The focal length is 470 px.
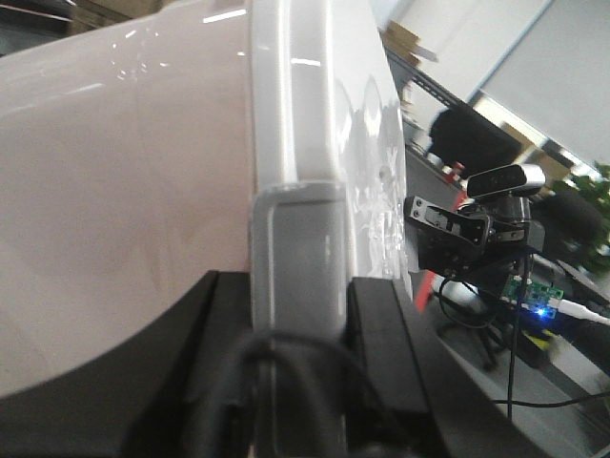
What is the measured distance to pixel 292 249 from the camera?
0.305ft

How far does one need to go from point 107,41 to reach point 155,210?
65mm

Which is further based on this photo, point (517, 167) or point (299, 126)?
point (517, 167)

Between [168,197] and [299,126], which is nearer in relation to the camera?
[299,126]

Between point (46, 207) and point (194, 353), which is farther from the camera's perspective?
point (46, 207)

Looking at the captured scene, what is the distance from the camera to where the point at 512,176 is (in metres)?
0.445

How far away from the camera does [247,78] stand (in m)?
0.101

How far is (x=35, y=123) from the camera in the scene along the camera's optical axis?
0.567 feet

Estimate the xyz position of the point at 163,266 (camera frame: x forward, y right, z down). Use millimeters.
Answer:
(170, -46, 20)

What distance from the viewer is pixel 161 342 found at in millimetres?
80

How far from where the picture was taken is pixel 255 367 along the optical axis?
0.089 metres

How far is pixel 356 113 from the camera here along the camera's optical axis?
161mm

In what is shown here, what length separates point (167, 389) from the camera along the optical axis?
0.226 feet

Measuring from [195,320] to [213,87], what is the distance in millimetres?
96

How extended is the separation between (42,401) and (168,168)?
11.4 centimetres

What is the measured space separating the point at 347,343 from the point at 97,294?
0.120 meters

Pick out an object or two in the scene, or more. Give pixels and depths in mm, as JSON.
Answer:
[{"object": "bin", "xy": [124, 191], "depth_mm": 172}]

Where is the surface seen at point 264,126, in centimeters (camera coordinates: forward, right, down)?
(9.7, -0.6, -1.7)
